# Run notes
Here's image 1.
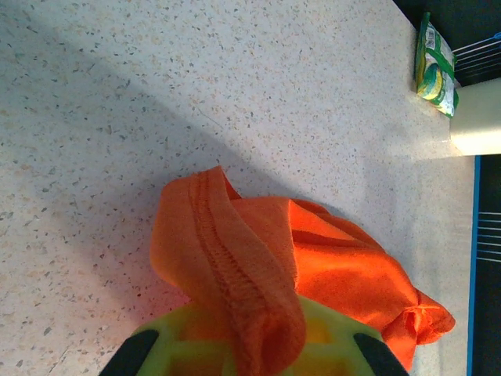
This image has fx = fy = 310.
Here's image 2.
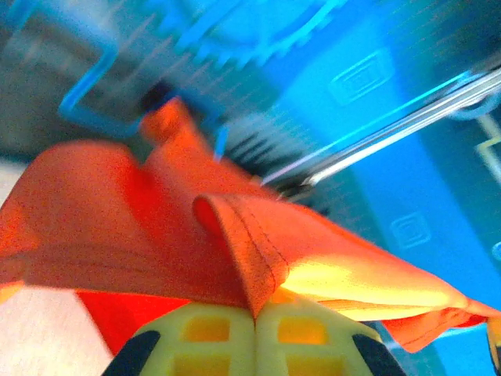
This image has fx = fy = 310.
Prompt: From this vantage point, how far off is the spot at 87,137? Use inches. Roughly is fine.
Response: 21 inches

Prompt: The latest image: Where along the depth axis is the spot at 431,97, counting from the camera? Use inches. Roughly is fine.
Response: 30 inches

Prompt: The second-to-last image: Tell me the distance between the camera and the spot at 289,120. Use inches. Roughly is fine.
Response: 12 inches

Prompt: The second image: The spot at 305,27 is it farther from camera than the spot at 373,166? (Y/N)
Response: N

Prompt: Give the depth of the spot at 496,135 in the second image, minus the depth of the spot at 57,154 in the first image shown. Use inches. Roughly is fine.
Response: 21 inches

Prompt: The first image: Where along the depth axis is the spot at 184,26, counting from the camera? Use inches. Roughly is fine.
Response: 9 inches

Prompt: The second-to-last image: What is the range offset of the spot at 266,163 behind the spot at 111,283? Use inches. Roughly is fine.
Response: 3 inches

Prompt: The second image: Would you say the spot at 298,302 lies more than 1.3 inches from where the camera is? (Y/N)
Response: Y

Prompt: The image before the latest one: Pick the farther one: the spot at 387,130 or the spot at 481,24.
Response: the spot at 481,24

